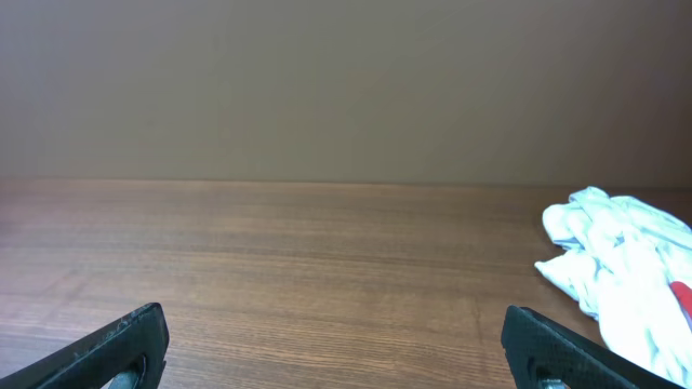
the crumpled white garment near (621, 270) horizontal offset from tool tip: right 8 inches
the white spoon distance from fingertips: white spoon not visible
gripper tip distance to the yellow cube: not in the image
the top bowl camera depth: not visible
